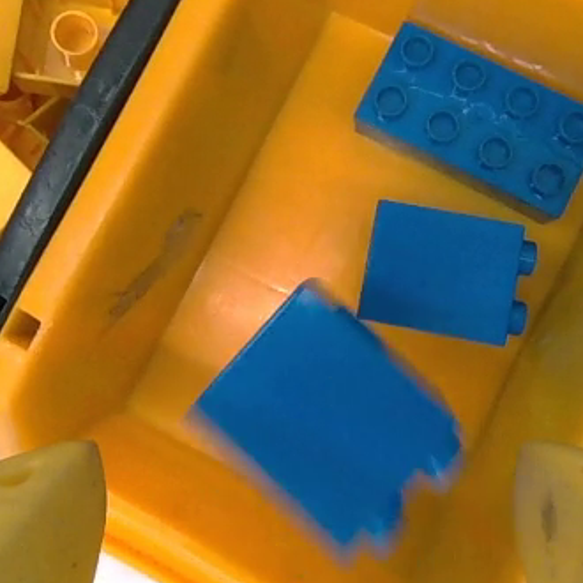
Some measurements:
Is it true that the blue lego @ x=467, y=113 is anywhere but the right half of the image?

no

In a Cartesian frame with y pointing up over the image, would subtracting the y of the blue lego @ x=467, y=113 from the y of the blue brick @ x=442, y=269 give a positive or negative number?

negative

